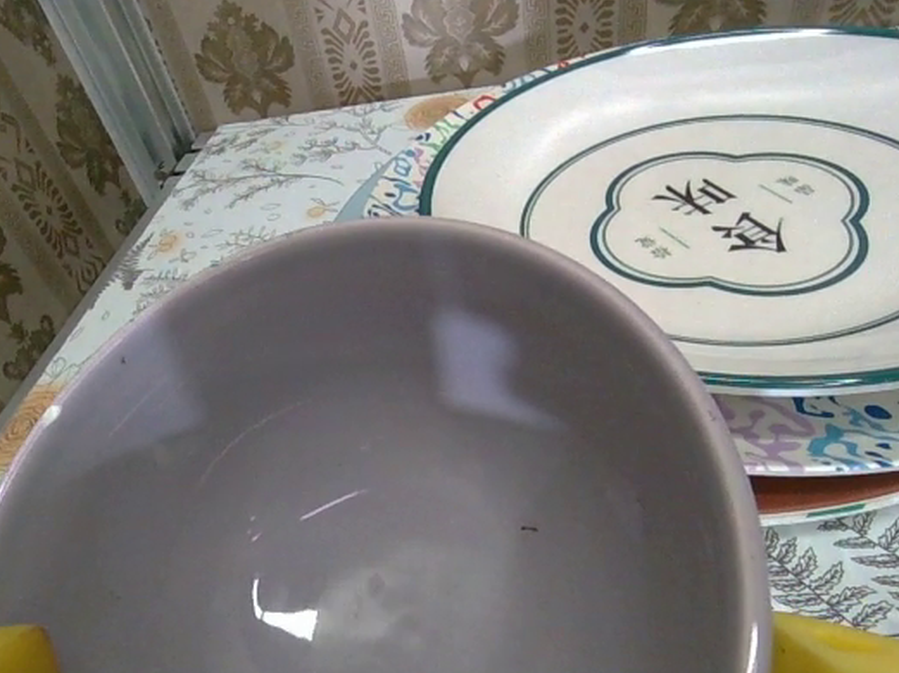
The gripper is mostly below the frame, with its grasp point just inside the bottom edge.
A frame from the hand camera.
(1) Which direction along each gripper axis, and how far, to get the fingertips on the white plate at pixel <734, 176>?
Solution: The gripper should go 12 cm right, 4 cm up and 18 cm forward.
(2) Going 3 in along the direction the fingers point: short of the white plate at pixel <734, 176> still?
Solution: Yes.
